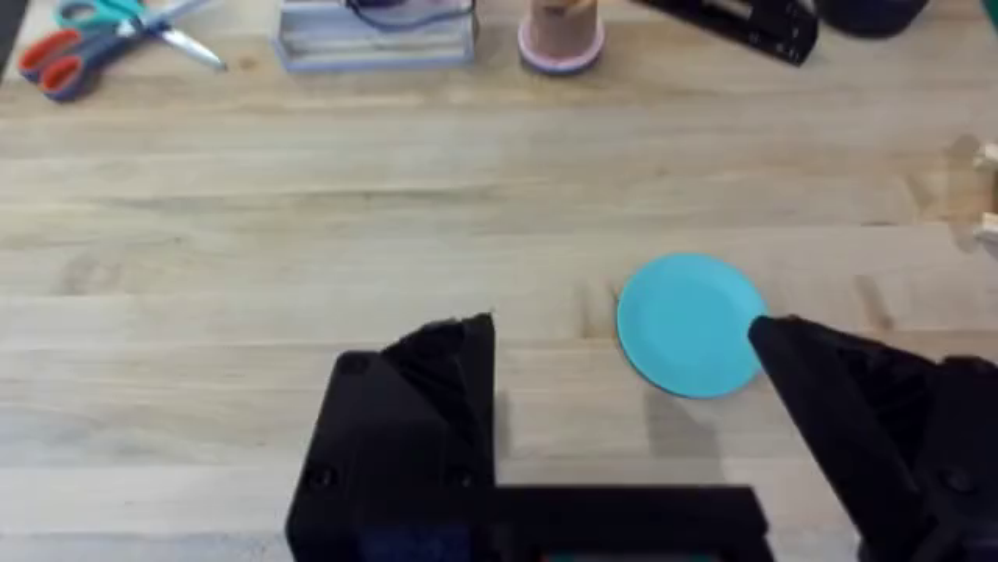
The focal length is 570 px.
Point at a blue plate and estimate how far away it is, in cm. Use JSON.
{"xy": [691, 305], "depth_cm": 44.4}
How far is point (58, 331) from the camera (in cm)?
46.4
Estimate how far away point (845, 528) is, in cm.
38.9
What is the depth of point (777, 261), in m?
0.457
